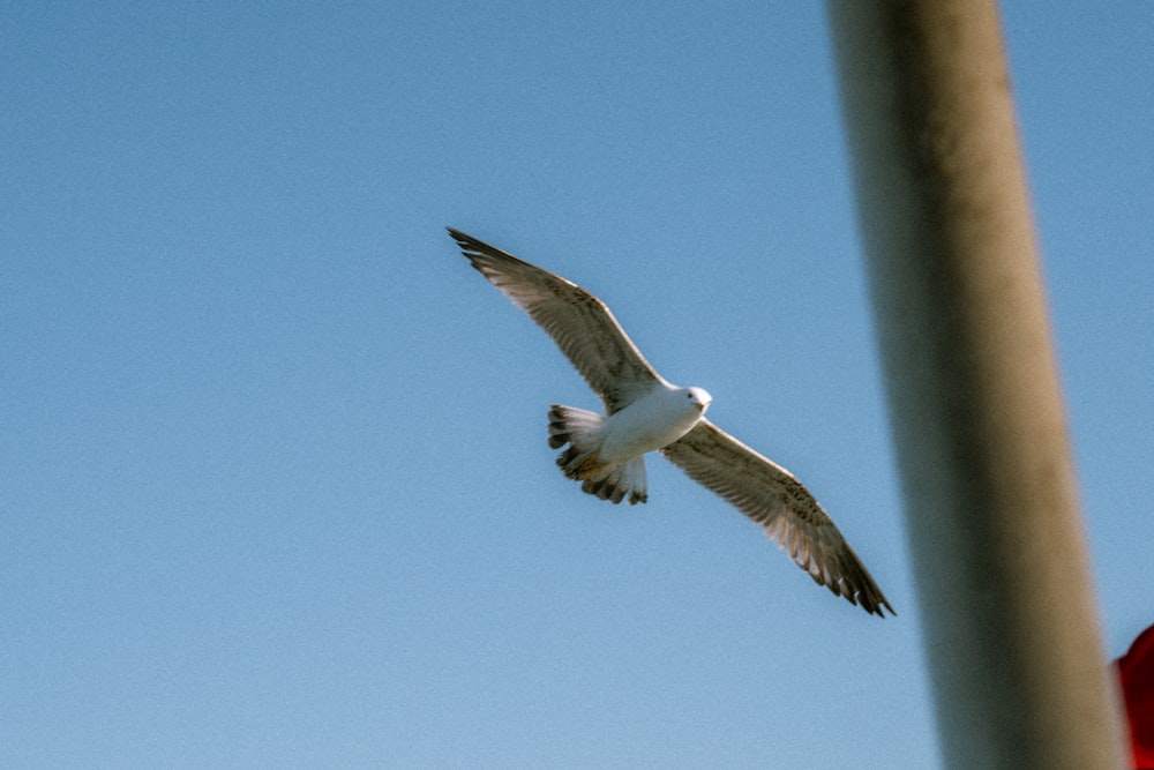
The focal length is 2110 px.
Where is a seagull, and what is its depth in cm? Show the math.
Pixel: (662, 428)
Opposite edges: (448, 227), (884, 615)
Apparent size = sqrt((884 - 448)^2 + (615 - 227)^2) = 584 px
Physical size ≈ 125.0 cm
Distance = focal length * physical size / apparent size = 2110 * 125.0 / 584 = 451.6 cm
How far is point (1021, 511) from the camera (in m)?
1.921
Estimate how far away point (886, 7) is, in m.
1.942
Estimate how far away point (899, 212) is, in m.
1.937
